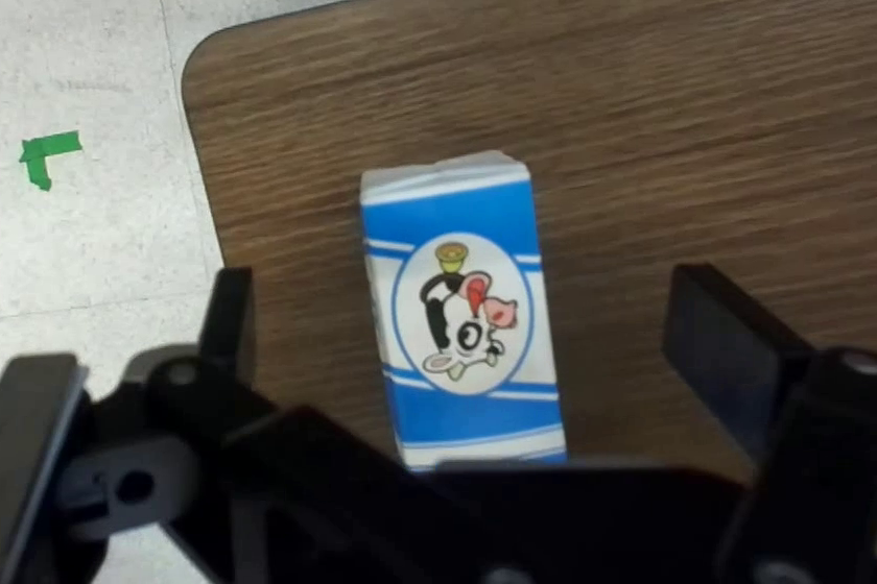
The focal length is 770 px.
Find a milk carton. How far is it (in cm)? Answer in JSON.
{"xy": [467, 309], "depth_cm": 16.9}
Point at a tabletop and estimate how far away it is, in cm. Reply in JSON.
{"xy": [710, 94], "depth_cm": 20.1}
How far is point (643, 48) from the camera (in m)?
0.200
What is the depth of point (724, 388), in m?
0.140
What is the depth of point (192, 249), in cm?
90.8
